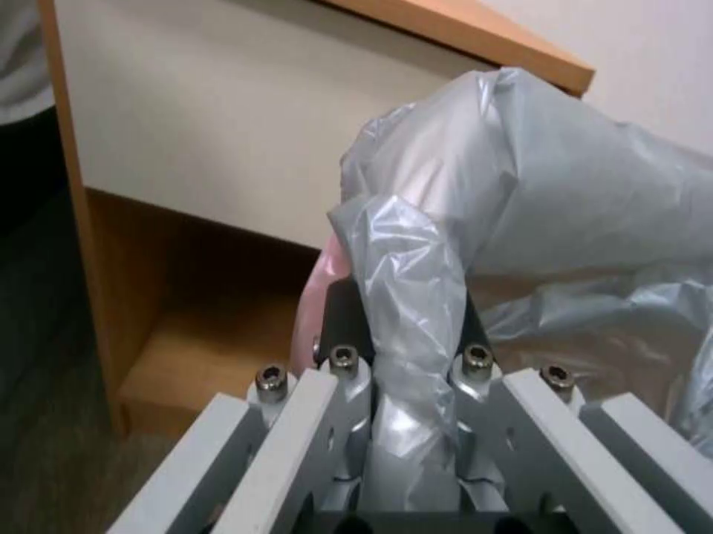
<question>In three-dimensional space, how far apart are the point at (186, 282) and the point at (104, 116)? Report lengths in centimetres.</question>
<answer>roughly 31.5cm</answer>
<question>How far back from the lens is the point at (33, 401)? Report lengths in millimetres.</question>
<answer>Depth: 449mm.</answer>
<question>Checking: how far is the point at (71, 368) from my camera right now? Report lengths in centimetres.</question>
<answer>The point at (71, 368) sits about 48.5cm away.</answer>
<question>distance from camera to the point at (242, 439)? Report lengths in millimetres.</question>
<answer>That's 81mm.</answer>
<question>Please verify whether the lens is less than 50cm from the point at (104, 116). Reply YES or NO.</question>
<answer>YES</answer>
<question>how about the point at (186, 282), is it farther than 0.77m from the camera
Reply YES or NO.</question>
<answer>NO</answer>
